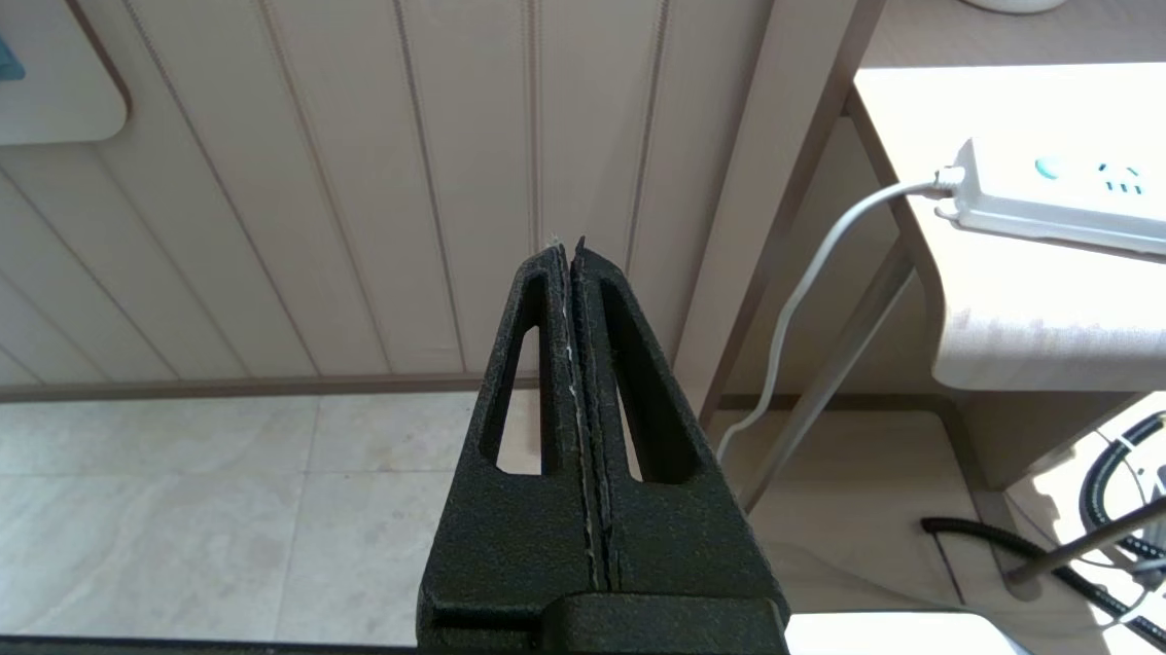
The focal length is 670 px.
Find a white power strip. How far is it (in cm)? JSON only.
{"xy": [1076, 196], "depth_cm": 34.2}
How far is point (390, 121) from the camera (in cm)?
62.8
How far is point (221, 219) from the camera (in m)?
0.742
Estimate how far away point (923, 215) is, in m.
0.381
